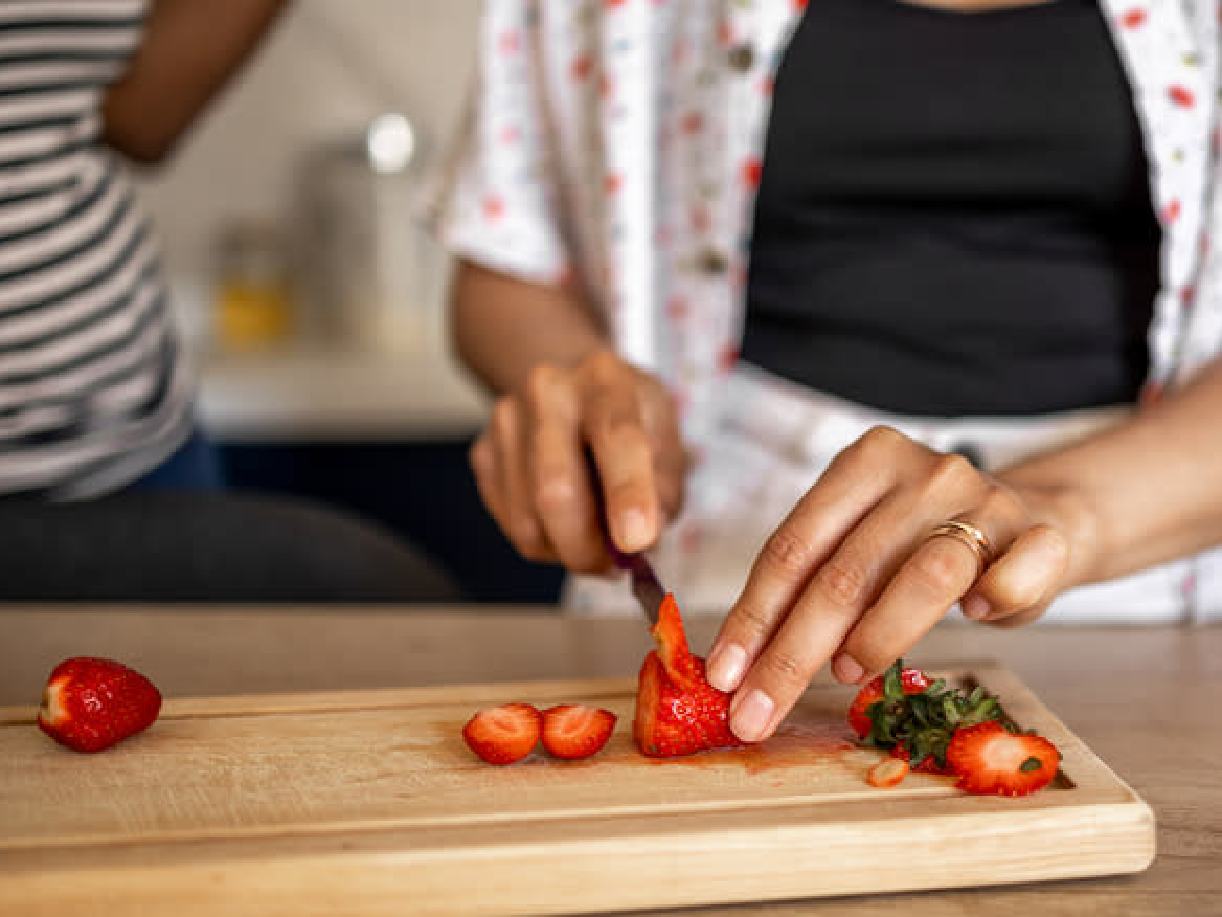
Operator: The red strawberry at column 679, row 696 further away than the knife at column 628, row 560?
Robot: No
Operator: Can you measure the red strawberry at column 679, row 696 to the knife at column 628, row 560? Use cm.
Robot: 12.9 centimeters
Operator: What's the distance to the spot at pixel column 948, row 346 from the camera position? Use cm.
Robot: 103.2 centimeters
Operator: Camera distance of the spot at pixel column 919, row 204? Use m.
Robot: 1.023 meters
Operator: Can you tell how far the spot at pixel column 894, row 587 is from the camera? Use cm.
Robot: 75.0 centimeters
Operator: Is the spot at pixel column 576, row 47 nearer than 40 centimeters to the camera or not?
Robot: No
